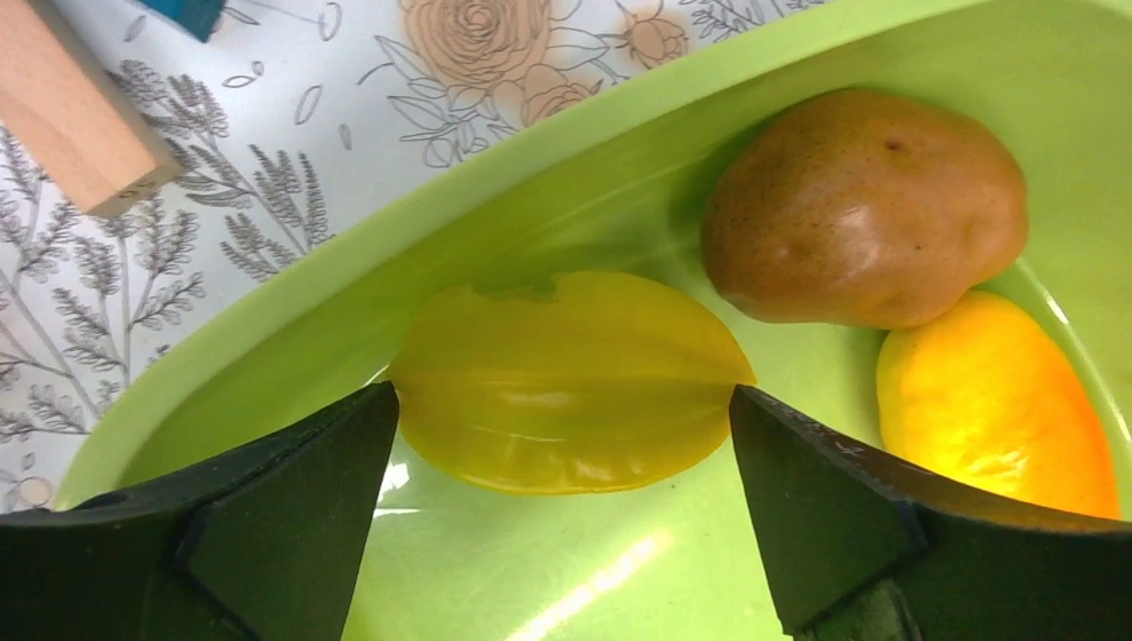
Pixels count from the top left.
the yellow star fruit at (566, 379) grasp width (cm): 5.7
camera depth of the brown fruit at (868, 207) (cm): 14.3
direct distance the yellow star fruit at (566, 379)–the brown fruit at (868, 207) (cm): 8.7
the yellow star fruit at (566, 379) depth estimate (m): 0.138
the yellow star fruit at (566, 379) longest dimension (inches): 3.6
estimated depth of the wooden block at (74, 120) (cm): 14.7
